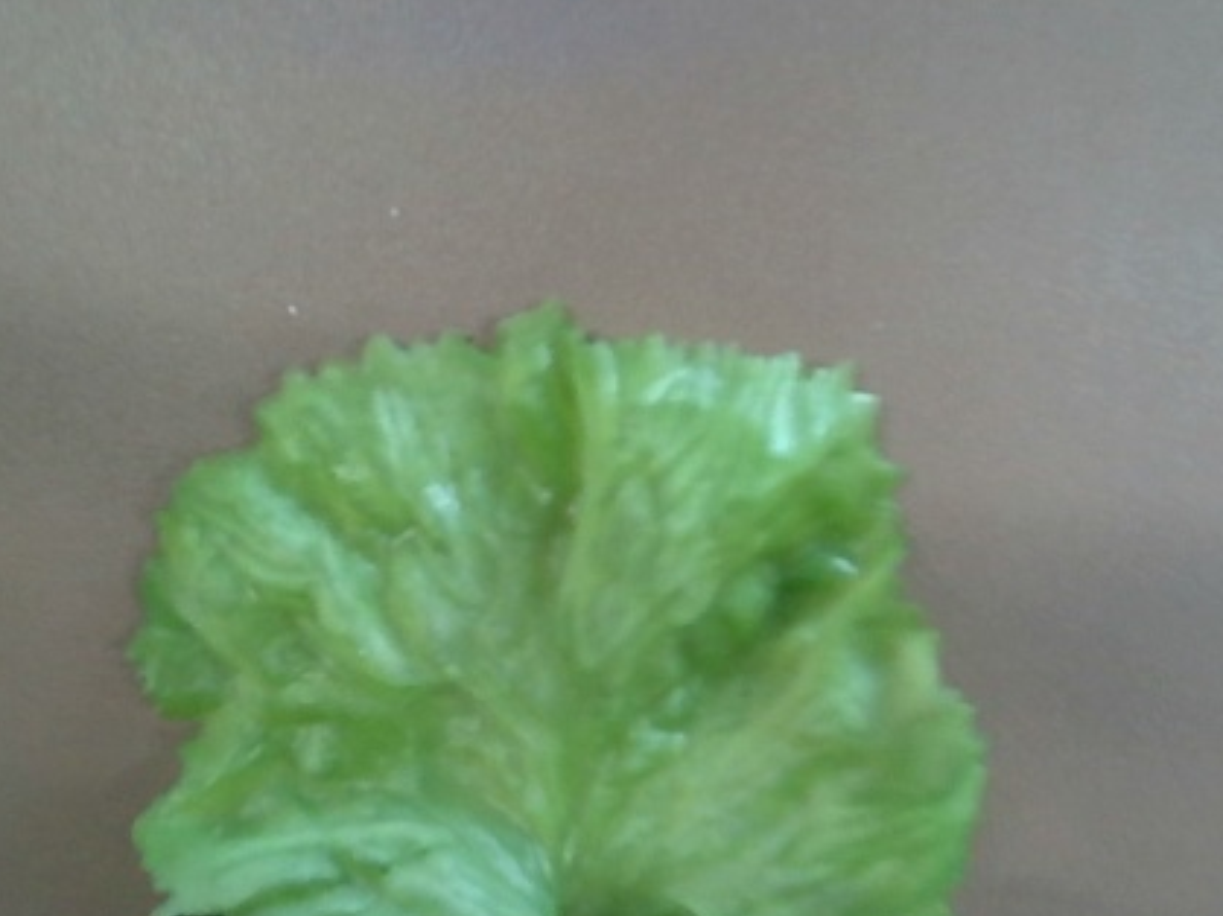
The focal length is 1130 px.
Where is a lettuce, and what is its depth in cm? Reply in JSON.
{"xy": [550, 771], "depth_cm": 16.2}
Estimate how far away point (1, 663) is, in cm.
16.4
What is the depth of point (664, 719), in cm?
16.1
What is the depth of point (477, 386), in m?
0.157
